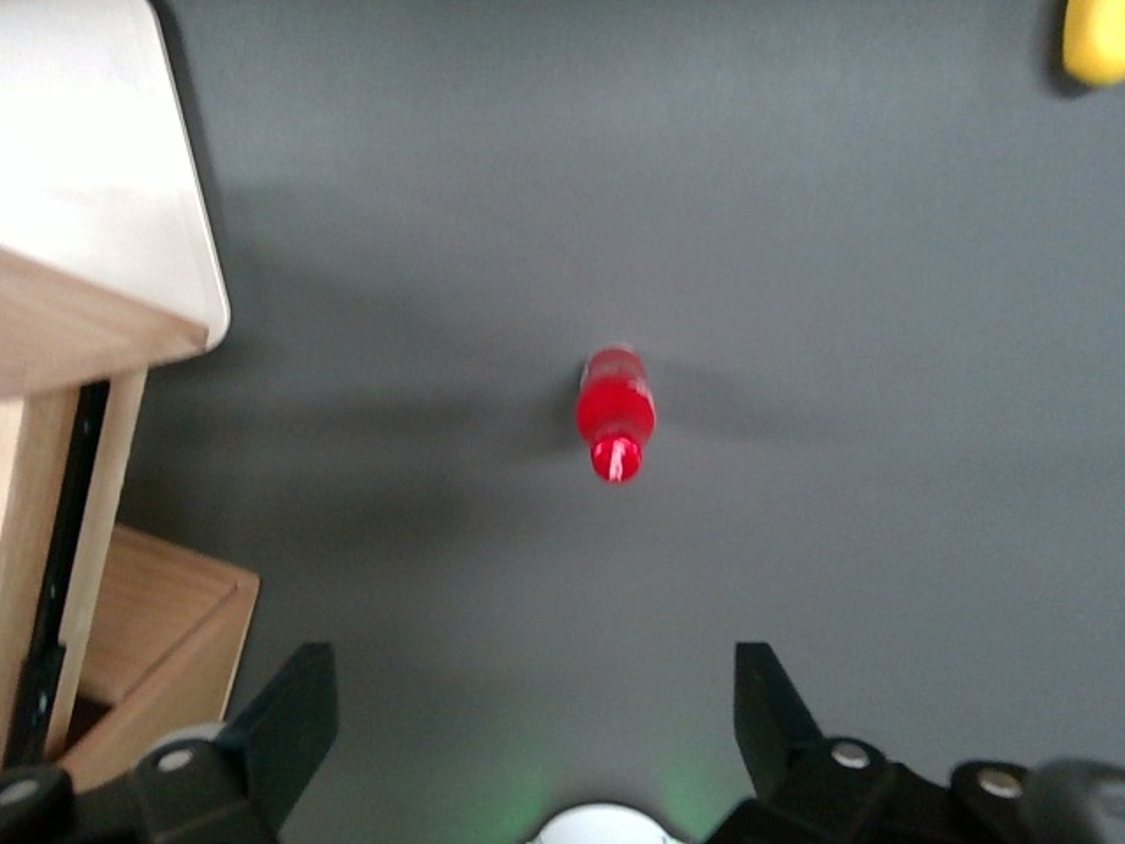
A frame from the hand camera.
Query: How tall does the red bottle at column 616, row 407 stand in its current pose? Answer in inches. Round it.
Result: 7 in
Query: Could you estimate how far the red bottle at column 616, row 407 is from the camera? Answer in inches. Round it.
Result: 16 in
